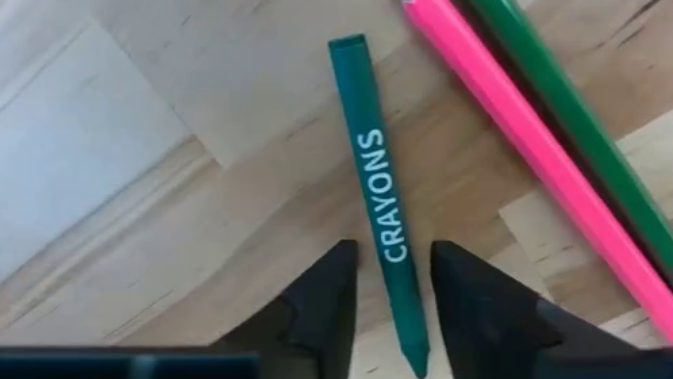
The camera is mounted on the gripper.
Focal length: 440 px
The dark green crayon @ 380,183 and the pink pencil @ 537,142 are 3.3 centimetres apart.
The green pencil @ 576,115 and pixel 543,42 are 1.6 centimetres apart.
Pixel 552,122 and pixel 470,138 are 1.7 centimetres apart.
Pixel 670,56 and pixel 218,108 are 9.4 centimetres apart.
